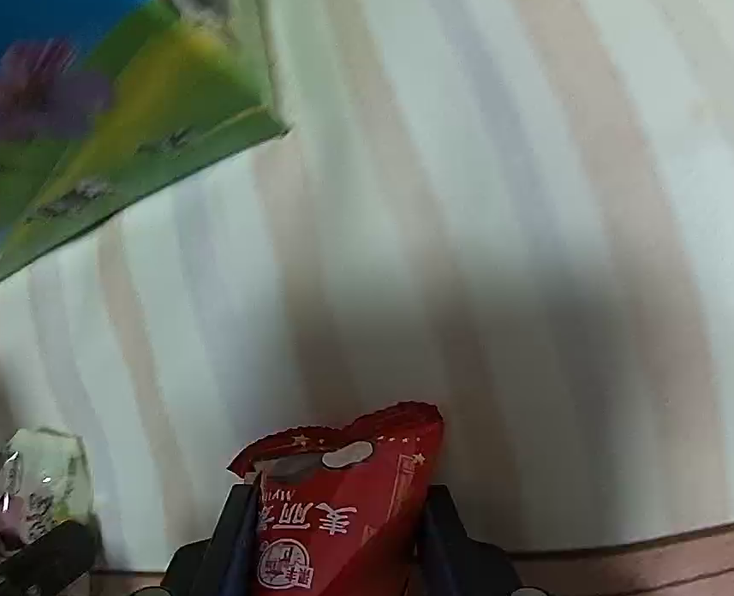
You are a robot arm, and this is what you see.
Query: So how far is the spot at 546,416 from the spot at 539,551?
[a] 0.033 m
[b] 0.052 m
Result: a
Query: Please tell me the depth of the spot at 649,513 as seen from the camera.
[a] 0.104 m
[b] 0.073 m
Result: a
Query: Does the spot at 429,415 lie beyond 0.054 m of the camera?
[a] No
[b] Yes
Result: b
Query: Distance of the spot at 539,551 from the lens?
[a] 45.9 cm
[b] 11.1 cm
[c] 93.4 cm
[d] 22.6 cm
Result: b
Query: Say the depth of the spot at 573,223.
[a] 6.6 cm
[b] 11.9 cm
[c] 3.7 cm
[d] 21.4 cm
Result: b
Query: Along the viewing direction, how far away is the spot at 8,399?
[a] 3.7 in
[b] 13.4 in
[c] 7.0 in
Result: c
